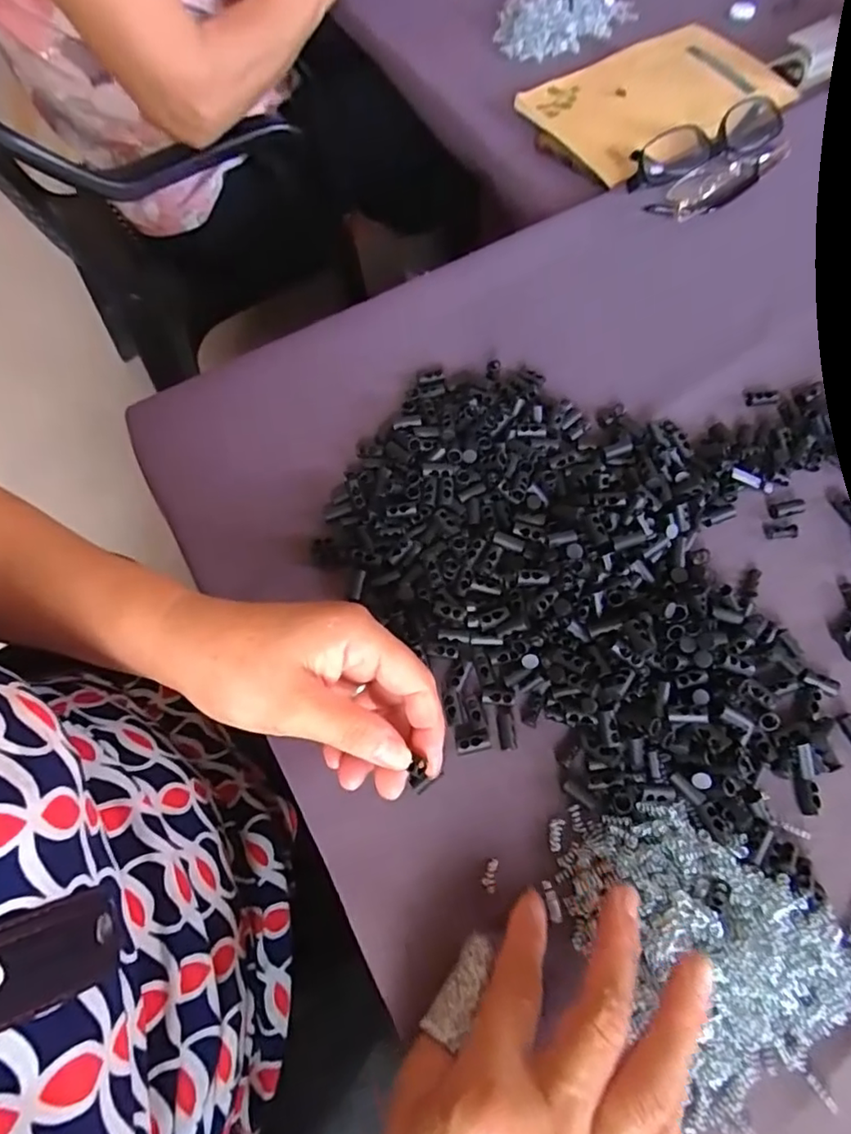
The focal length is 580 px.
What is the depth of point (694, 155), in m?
0.43
